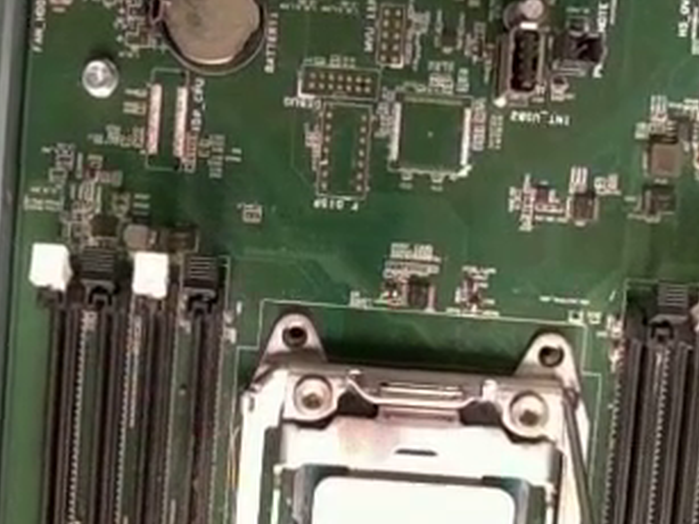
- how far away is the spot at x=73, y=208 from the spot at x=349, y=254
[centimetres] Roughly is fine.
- 6 cm
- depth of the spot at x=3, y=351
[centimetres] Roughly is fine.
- 20 cm
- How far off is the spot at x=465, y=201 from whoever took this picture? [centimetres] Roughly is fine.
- 20 cm
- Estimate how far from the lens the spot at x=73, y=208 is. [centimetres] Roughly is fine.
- 20 cm
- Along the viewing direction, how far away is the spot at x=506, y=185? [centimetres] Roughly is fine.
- 20 cm
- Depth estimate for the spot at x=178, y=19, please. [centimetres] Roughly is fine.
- 19 cm
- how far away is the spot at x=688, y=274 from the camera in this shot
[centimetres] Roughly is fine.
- 20 cm
